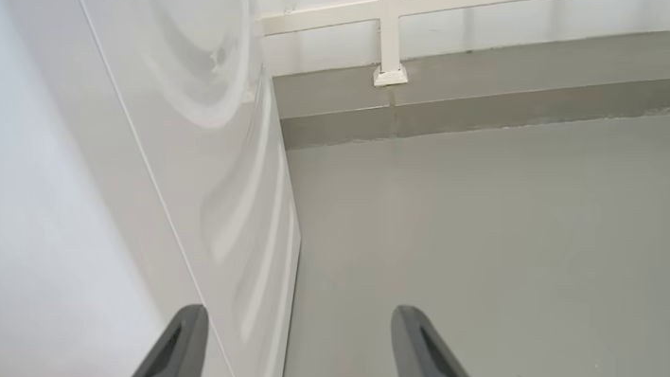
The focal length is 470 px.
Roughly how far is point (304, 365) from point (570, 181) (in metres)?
0.595

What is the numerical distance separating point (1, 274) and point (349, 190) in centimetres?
73.8

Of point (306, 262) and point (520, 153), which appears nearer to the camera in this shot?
point (306, 262)

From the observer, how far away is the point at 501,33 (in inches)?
49.35

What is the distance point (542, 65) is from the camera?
114.0 cm

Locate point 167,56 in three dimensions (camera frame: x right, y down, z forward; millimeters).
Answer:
(-107, -83, 304)

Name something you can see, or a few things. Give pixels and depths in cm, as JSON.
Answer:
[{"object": "machine", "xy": [58, 187], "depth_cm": 20.2}, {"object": "low kerb", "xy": [462, 91], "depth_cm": 108.1}]

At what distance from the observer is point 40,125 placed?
7.37 inches

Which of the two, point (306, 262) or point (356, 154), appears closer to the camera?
point (306, 262)

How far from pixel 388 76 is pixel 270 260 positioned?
72.0 cm

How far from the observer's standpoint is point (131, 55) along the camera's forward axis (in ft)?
0.831

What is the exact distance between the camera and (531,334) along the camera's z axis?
597mm

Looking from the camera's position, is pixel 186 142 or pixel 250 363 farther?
pixel 250 363

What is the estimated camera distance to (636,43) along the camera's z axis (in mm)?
1191

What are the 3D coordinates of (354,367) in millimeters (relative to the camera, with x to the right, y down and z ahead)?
(26, 229, 575)

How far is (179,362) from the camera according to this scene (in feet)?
0.266

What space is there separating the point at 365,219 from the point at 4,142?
69.3cm

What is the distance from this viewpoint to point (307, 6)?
1.175 metres
